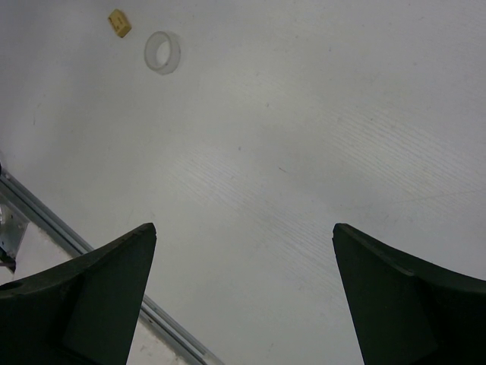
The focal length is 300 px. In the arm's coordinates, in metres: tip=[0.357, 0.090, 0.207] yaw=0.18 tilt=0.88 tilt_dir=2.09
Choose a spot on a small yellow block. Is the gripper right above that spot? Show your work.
Small yellow block: pixel (120, 24)
Where the gripper would land: (312, 198)
Error right in the picture ≈ -0.273 m
Error up in the picture ≈ 0.249 m
Picture right, in the arm's axes = (cos(yaw), sin(yaw)) = (cos(0.18), sin(0.18)) = (0.984, 0.179)
Picture up, in the arm's axes = (-sin(yaw), cos(yaw)) = (-0.179, 0.984)
Move = error right * picture right + error up * picture up = -0.273 * (0.984, 0.179) + 0.249 * (-0.179, 0.984) = (-0.313, 0.196) m
Goal = tip + move = (0.357, 0.090) + (-0.313, 0.196) = (0.044, 0.286) m
Length of the move = sqrt((-0.313)^2 + 0.196^2) = 0.369 m
Lined up (within 0.02 m)? 0.369 >= 0.02, so no
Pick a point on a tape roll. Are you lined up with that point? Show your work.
Tape roll: pixel (157, 38)
Where the gripper would land: (312, 198)
Error right in the picture ≈ -0.213 m
Error up in the picture ≈ 0.222 m
Picture right, in the arm's axes = (cos(yaw), sin(yaw)) = (cos(0.18), sin(0.18)) = (0.984, 0.179)
Picture up, in the arm's axes = (-sin(yaw), cos(yaw)) = (-0.179, 0.984)
Move = error right * picture right + error up * picture up = -0.213 * (0.984, 0.179) + 0.222 * (-0.179, 0.984) = (-0.249, 0.180) m
Goal = tip + move = (0.357, 0.090) + (-0.249, 0.180) = (0.108, 0.270) m
Length of the move = sqrt((-0.249)^2 + 0.180^2) = 0.307 m
Lined up (within 0.02 m)? 0.307 >= 0.02, so no
